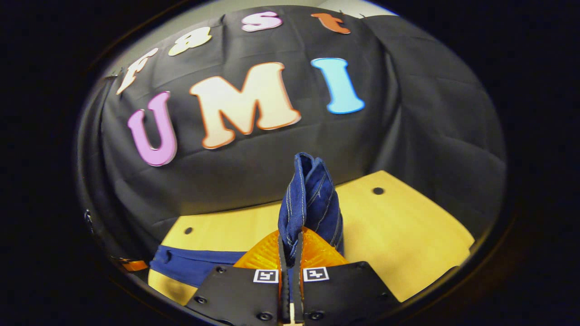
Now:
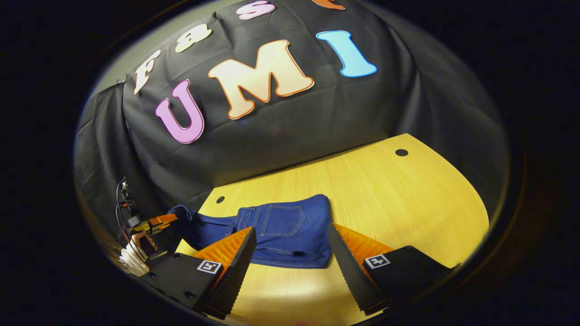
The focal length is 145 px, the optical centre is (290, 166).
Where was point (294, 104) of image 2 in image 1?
[276, 139]
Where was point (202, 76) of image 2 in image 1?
[183, 91]
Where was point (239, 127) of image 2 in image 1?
[214, 158]
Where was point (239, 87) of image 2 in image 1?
[220, 112]
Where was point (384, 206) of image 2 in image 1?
[365, 244]
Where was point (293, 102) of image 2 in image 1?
[275, 136]
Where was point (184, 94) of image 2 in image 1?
[160, 108]
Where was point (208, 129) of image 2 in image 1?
[180, 155]
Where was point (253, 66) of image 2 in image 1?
[240, 89]
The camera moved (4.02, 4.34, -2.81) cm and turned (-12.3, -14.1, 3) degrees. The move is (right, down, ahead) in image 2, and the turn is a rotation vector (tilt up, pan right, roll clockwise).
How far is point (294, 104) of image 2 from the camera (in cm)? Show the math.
Same point in image 1: (276, 139)
Lens distortion: too large to triangulate
Estimated depth ~ 43.2 cm
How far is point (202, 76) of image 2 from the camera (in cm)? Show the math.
Same point in image 1: (183, 91)
Lens distortion: too large to triangulate
Estimated depth ~ 34.7 cm
